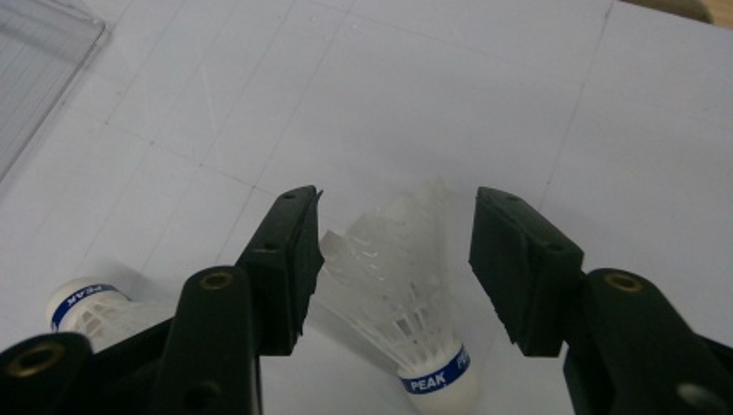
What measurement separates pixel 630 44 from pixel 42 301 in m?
0.297

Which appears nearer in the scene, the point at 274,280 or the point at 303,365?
the point at 274,280

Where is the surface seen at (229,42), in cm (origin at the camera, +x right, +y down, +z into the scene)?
(-7.2, -8.7, 19.6)

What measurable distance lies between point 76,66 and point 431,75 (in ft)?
0.616

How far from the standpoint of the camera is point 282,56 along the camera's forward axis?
0.191 meters

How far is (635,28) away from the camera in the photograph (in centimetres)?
17.5

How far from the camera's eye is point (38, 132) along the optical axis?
0.195 metres

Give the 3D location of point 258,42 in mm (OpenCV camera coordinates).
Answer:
(-56, -86, 194)

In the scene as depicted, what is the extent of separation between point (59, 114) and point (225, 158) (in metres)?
0.098

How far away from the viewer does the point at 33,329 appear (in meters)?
0.169

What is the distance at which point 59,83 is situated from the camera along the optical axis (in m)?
0.198

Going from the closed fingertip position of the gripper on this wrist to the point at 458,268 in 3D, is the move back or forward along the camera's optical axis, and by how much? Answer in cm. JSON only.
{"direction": "forward", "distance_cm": 4.4}

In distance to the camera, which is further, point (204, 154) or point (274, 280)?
point (204, 154)

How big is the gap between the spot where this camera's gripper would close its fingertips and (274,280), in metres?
0.048

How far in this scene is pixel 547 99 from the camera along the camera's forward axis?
17.1 cm

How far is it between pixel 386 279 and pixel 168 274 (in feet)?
0.321

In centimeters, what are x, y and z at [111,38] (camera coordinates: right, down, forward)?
(-14.0, -9.2, 20.5)

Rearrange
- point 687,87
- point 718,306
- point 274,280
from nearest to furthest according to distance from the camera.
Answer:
point 274,280 → point 718,306 → point 687,87

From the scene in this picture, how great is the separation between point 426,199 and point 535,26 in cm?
10.2

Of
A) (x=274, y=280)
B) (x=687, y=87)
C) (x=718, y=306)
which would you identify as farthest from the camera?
(x=687, y=87)

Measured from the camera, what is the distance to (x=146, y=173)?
0.597ft

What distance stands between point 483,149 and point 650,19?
0.338 ft

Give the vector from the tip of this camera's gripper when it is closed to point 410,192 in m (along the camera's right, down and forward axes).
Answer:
(0.011, -0.013, 0.054)

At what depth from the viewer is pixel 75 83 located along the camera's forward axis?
0.200 meters

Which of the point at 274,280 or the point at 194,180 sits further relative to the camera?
the point at 194,180

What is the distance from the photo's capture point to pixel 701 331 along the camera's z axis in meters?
0.142

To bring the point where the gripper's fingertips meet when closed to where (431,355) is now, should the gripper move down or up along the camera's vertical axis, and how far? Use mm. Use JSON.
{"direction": "down", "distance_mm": 42}
